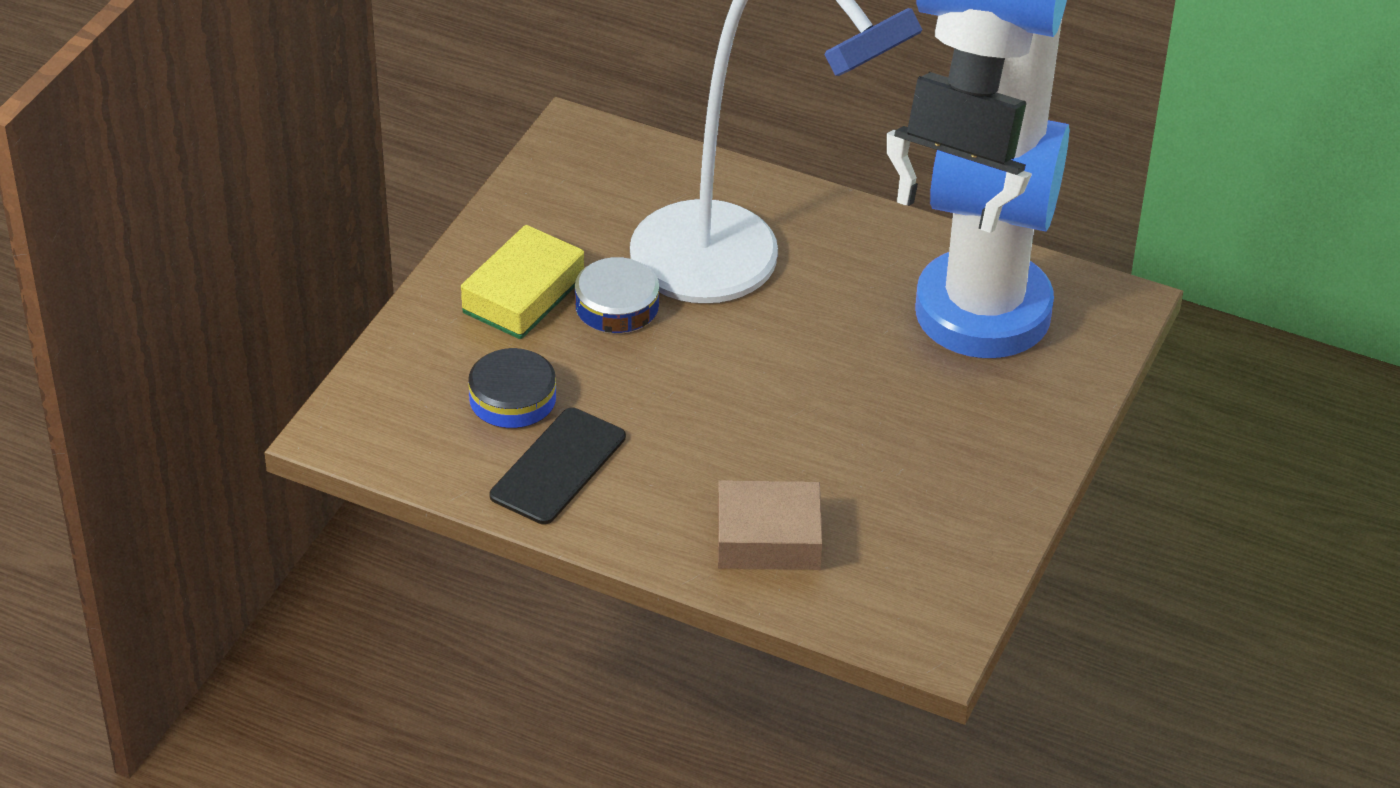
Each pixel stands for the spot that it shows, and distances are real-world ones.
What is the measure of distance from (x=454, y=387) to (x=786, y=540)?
40.0 centimetres

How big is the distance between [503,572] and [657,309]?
2.269 ft

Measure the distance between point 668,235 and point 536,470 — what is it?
356 millimetres

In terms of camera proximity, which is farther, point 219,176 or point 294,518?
point 294,518

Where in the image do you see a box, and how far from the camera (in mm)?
(769, 525), 2681 mm

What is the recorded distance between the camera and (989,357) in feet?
9.504

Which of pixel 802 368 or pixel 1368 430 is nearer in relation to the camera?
pixel 802 368

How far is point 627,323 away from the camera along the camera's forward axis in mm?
2906

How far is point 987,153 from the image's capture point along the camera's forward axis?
2.432m

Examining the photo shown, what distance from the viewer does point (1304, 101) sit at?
360.5 centimetres

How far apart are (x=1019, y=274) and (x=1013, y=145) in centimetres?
45.1

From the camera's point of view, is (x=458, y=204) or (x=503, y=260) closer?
(x=503, y=260)

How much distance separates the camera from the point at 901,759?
332.6cm

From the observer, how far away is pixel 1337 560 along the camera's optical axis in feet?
11.687

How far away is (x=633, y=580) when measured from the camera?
267.9 cm

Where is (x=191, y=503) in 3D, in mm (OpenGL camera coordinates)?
(-565, -122, -3214)

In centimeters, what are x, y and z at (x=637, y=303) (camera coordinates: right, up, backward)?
(-6.3, 9.1, -290.0)

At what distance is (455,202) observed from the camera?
4.020 metres
